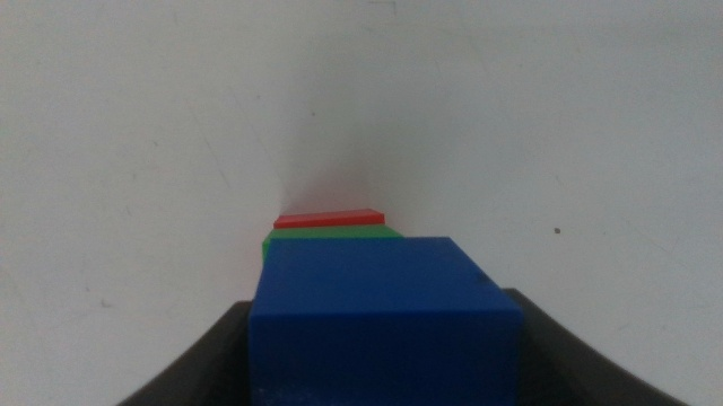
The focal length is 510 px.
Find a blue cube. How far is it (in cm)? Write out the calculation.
Location: (385, 323)
Opposite edges: (249, 321), (521, 321)
Size in pixels = 521 − 249 = 272 px
True size ≈ 5.4 cm
Distance from the camera = focal length × true size / size in pixels = 510 × 5.4 / 272 = 10.1 cm
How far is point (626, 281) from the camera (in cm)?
28.9
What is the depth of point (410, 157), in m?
0.28
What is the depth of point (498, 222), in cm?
28.3
